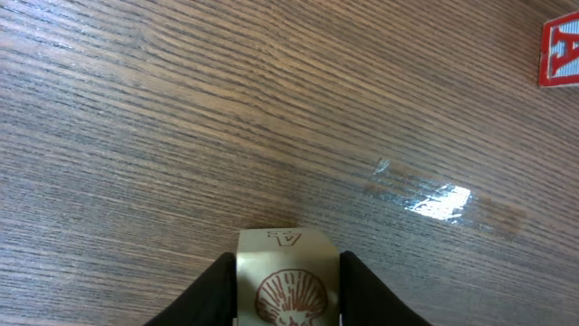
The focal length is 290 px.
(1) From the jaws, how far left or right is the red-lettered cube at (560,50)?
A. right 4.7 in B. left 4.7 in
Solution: A.
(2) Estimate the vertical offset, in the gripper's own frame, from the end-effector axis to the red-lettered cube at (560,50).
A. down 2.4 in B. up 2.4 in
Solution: B.
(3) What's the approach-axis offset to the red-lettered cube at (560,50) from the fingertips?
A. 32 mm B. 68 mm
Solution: B.
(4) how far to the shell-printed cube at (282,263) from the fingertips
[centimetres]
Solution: 1.2 cm
